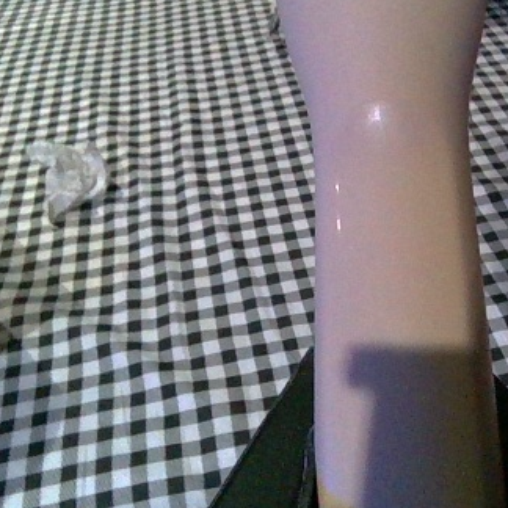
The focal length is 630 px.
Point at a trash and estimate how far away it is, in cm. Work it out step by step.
Location: (76, 173)
Opposite edges: (45, 183), (103, 164)
Span in the image = √((103 − 45)² + (183 − 164)²) = 61 px
Physical span ≈ 5.2 cm
Depth = focal length × physical span / span in the image = 630 × 5.2 / 61 = 53.7 cm
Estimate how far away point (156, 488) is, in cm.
36.5
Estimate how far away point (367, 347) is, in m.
0.07
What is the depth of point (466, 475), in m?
0.07
